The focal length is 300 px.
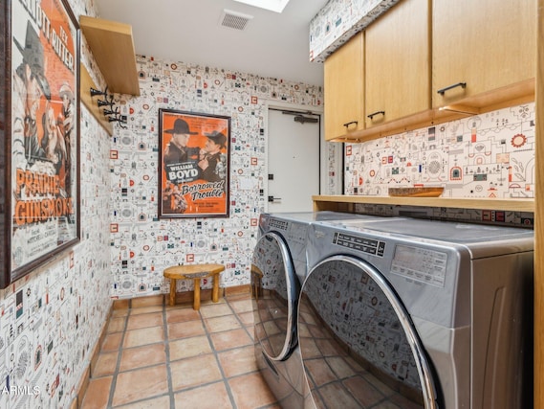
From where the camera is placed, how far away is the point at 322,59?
2.40m

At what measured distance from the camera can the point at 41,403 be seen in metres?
1.13

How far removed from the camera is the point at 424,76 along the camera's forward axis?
1517 mm

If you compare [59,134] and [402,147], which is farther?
[402,147]

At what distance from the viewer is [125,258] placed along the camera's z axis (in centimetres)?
310

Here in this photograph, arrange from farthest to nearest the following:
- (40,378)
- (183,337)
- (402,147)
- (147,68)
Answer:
(147,68), (183,337), (402,147), (40,378)

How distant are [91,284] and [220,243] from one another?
5.05 ft

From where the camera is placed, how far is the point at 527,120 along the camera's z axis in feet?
4.44

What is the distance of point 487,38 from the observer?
124cm

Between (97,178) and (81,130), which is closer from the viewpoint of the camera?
(81,130)

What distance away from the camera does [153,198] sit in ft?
10.5

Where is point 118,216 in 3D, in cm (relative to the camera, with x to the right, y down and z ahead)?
(-155, 12, 306)

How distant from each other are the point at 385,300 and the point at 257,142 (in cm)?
304

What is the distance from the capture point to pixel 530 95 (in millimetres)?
1296

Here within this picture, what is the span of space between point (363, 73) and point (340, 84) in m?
0.25

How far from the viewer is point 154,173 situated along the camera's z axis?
3196 millimetres

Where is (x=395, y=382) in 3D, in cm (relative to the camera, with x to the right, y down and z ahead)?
(31, 45, 76)

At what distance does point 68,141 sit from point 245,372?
1.64 meters

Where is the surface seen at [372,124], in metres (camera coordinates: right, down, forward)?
(0.63, -0.50, 1.88)

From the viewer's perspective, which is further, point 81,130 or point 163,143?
point 163,143

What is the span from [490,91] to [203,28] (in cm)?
226

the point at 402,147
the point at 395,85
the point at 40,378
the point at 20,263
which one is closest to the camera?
the point at 20,263

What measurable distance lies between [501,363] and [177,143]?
125 inches
